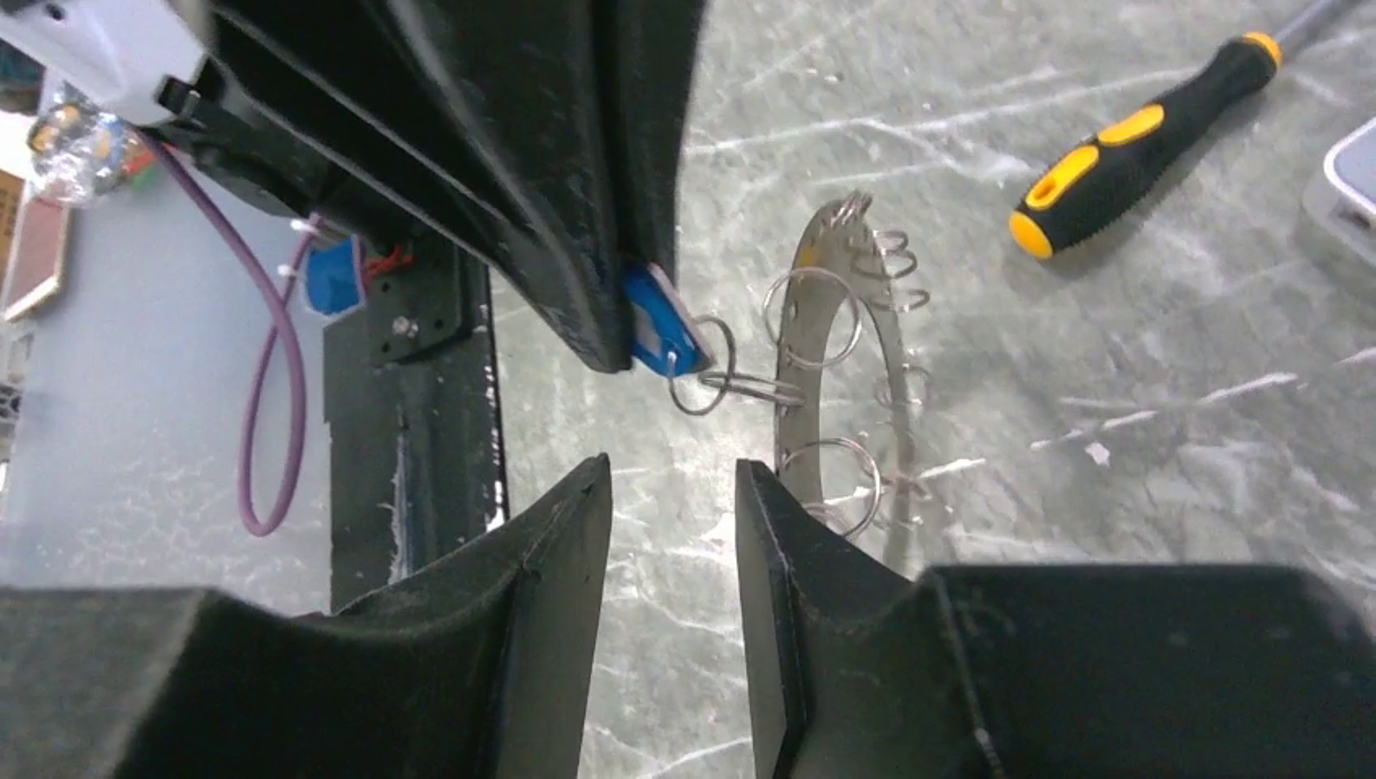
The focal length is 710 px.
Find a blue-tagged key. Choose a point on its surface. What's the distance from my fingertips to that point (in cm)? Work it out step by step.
Where the fingertips would meet: pixel (673, 475), depth ≈ 14.9 cm
Blue-tagged key: pixel (666, 331), depth ≈ 11.5 cm
Forward = object depth - fingertip depth = 11.5 - 14.9 = -3.4 cm
Right of the fingertips ≈ 0.0 cm
Down from the fingertips ≈ -2.8 cm
Total distance = √(forward² + right² + down²) = √((-3.4)² + 0.0² + (-2.8)²) = 4.4 cm
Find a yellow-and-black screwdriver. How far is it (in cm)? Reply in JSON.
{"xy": [1110, 169], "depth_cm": 24.2}
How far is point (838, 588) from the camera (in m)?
0.077
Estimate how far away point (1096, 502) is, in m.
0.242
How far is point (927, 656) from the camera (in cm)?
3.5
